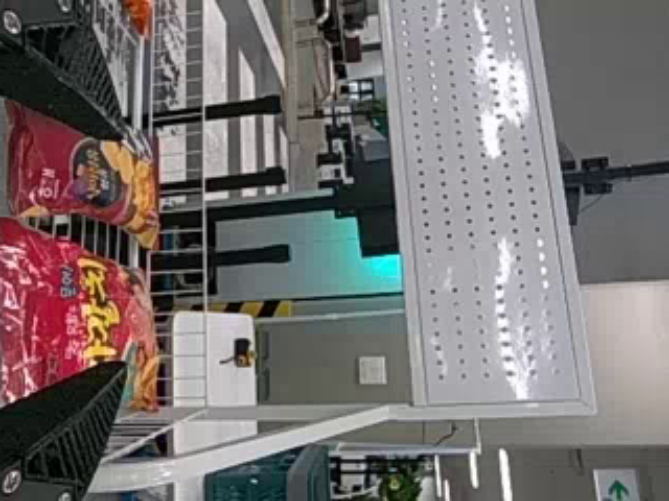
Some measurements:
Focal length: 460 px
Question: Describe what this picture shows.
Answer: A sideways view from a gripper shows its black fingers around packaged snacks on a white wire rack, with an indoor workspace behind.

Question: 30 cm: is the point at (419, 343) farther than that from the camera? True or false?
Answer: True.

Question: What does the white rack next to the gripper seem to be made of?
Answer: Metal wire

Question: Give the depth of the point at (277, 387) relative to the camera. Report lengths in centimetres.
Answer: 216.2

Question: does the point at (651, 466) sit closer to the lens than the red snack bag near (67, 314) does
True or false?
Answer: False.

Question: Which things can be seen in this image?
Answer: Snack bags, black gripper fingers, a white wire rack, a perforated panel, a teal bin, black equipment and a green sign are in view.

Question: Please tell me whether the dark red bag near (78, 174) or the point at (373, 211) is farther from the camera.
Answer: point at (373, 211)

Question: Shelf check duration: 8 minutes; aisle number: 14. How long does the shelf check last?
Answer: The shelf check lasts 8 minutes.

